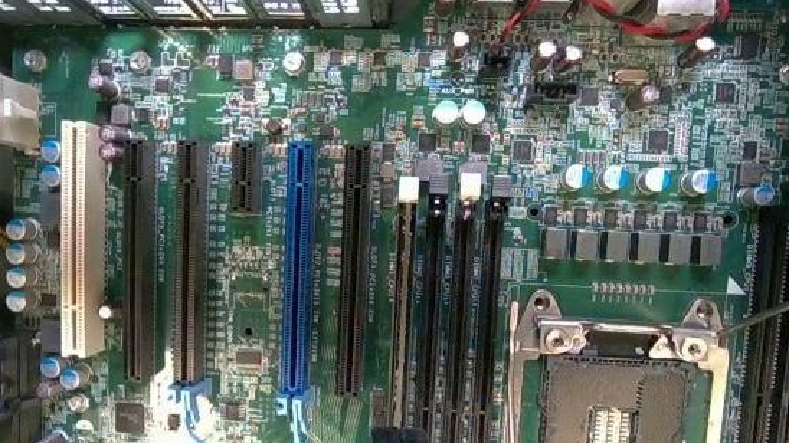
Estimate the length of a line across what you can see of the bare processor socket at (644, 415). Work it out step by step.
Actual size ~ 7.5 cm
Edges: (511, 407), (724, 421)
Size in the image = sqrt((724 - 511)**2 + (421 - 407)**2) = 213 px
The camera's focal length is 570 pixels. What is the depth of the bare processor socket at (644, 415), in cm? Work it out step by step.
Distance = focal length * actual size / size in the image = 570 * 7.5 / 213 = 20.1 cm
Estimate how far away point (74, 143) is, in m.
0.199
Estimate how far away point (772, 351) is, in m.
0.195
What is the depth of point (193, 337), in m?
0.206
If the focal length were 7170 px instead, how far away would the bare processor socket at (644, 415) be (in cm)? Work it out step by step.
Distance = focal length * actual size / size in the image = 7170 * 7.5 / 213 = 252.5 cm
